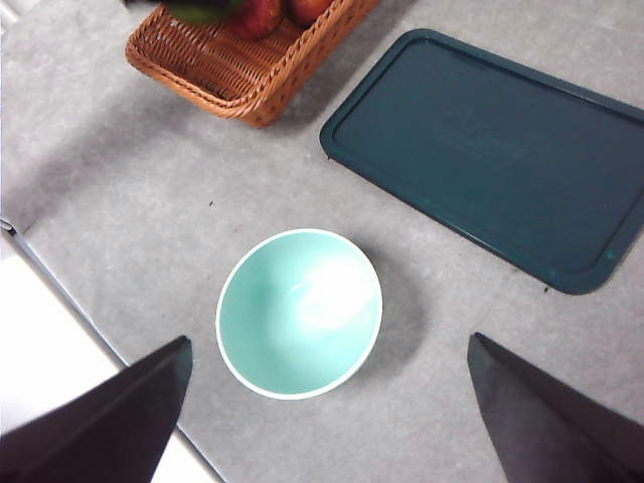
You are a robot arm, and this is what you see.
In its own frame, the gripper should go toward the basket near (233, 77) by ten centimetres left and six centimetres up.
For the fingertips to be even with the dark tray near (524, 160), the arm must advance twenty-seven centimetres.
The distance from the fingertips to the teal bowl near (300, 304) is twenty-five centimetres.
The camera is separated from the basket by forty-nine centimetres.
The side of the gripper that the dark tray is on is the right.
